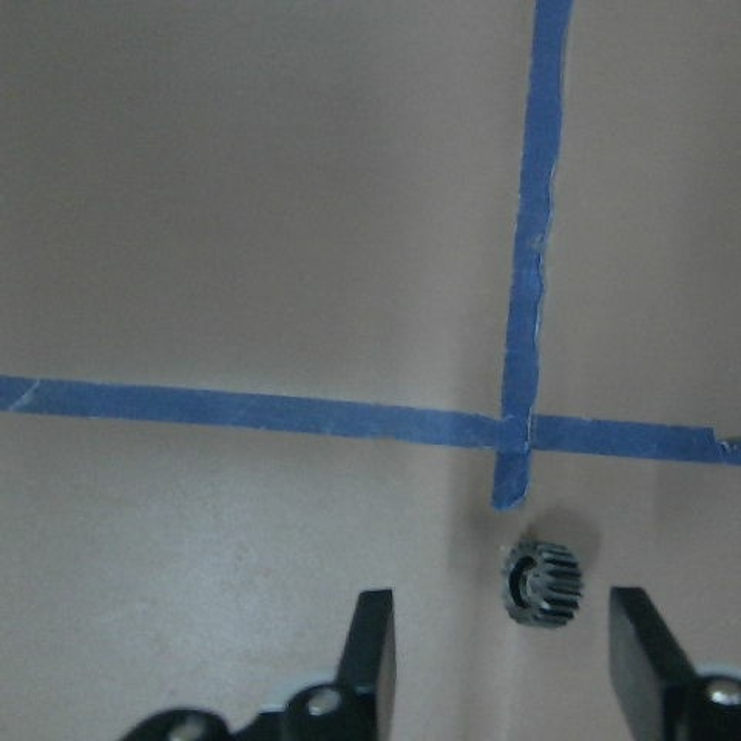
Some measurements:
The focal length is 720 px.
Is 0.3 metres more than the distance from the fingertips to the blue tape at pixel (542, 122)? Yes.
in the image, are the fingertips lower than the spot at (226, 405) Yes.
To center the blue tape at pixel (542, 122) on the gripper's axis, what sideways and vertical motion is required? Right: 0.014 metres, then up: 0.121 metres.
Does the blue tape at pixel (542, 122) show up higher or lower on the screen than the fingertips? Higher.
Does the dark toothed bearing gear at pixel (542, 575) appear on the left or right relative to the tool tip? Right.
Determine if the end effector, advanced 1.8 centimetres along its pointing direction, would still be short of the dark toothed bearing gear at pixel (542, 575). Yes.
